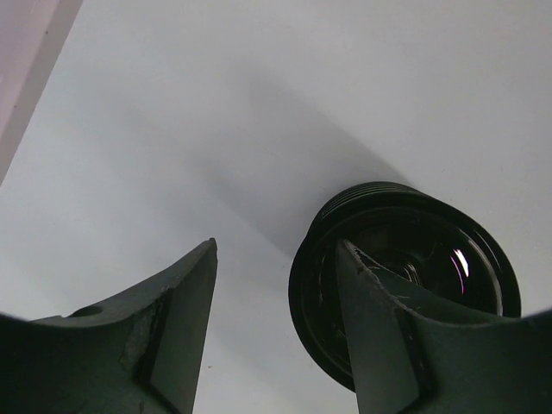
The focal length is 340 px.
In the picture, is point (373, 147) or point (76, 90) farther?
point (76, 90)

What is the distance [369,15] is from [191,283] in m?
0.184

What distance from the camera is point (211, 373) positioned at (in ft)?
0.897

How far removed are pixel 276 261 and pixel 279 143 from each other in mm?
83

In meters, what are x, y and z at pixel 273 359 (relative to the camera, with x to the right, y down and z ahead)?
(-0.004, 0.114, 0.257)

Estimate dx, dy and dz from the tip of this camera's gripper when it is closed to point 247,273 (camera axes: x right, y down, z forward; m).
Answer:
(-0.022, 0.030, 0.099)

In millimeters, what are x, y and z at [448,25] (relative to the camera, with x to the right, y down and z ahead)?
(96, -104, 189)

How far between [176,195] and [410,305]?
0.206 meters

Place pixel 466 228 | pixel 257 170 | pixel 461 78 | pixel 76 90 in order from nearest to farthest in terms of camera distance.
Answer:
pixel 466 228
pixel 461 78
pixel 257 170
pixel 76 90

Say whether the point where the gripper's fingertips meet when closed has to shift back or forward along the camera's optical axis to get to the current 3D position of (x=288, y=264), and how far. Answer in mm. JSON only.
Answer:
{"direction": "forward", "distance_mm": 91}

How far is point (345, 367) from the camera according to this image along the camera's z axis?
0.152m

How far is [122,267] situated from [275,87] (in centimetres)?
18.8

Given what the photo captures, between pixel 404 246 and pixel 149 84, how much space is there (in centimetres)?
20.3

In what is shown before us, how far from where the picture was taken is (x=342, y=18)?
0.660 feet

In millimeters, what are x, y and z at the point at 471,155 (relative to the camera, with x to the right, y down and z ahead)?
(114, -32, 198)

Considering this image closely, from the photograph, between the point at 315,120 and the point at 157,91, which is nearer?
the point at 315,120

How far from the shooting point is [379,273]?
0.337ft

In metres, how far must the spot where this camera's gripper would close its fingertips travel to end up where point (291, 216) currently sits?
0.085

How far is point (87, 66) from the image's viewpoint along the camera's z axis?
24.8cm

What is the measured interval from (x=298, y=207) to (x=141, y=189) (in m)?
0.123

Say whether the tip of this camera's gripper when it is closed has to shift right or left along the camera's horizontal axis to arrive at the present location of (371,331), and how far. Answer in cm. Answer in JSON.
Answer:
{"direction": "right", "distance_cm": 2.7}

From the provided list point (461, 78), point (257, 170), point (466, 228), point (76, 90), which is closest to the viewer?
point (466, 228)

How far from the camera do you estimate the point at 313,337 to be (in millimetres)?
150

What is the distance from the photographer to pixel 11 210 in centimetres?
29.2

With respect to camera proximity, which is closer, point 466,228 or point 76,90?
point 466,228

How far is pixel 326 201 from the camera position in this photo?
224 millimetres

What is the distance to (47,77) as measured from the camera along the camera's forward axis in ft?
0.851
